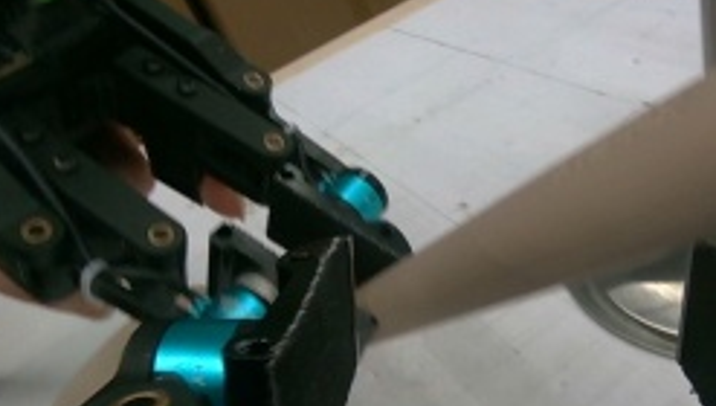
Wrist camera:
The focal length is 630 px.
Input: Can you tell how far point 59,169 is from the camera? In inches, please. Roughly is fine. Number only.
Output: 6
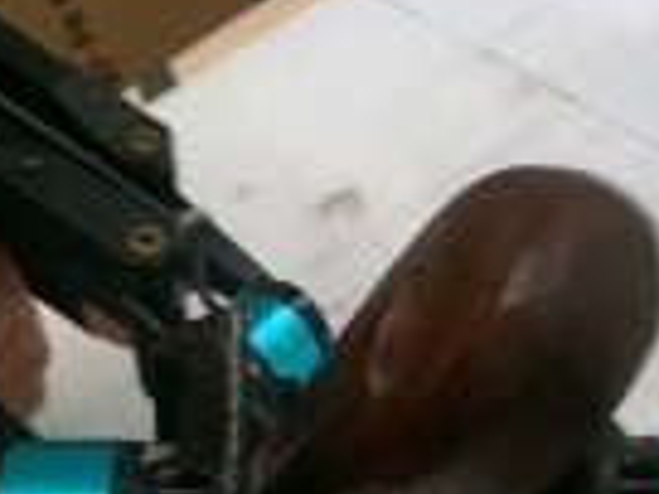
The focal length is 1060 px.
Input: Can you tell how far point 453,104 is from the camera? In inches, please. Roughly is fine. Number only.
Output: 15
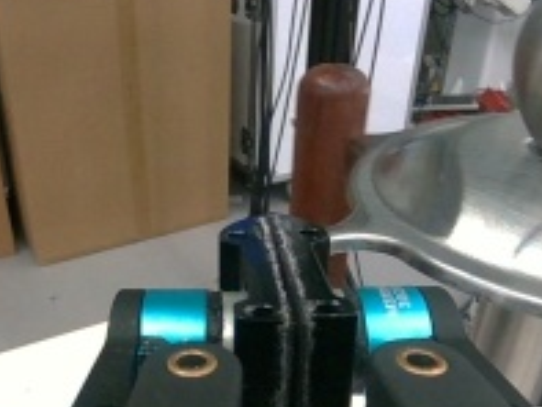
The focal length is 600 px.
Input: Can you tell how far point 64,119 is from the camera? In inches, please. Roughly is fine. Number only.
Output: 71
